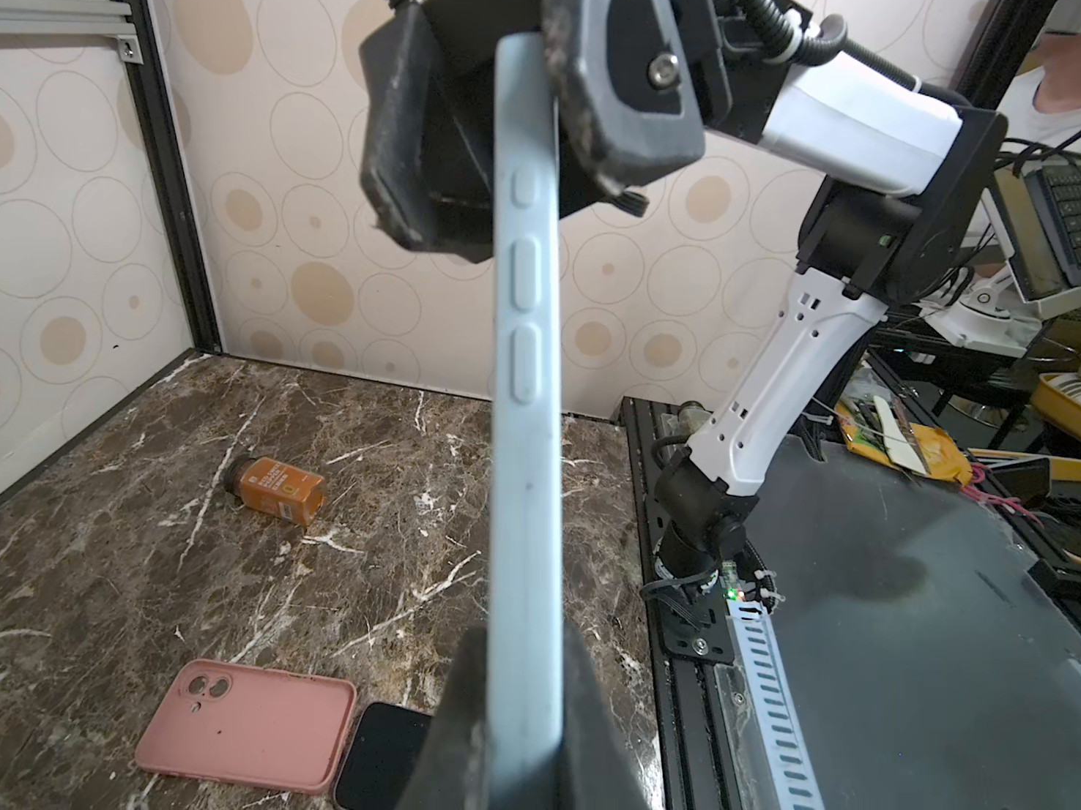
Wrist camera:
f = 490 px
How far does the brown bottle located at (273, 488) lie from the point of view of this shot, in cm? Its depth is about 53.9 cm.
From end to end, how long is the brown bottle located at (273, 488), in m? I'd guess 0.113 m.
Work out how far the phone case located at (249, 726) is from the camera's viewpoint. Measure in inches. I'd say 15.6 in.
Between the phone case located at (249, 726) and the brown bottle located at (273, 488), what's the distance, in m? I'd say 0.212 m.
